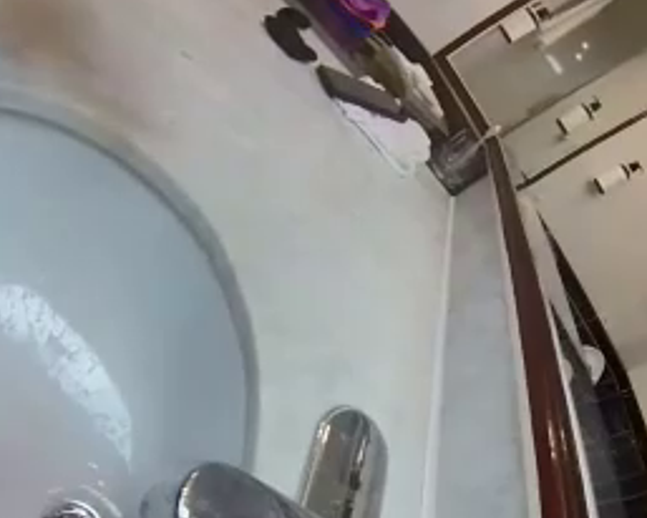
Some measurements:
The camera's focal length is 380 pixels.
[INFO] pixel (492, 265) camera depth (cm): 46.1
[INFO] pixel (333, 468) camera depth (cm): 22.5
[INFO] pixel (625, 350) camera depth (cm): 131.1
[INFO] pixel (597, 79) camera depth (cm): 98.9
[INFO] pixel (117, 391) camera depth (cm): 25.0
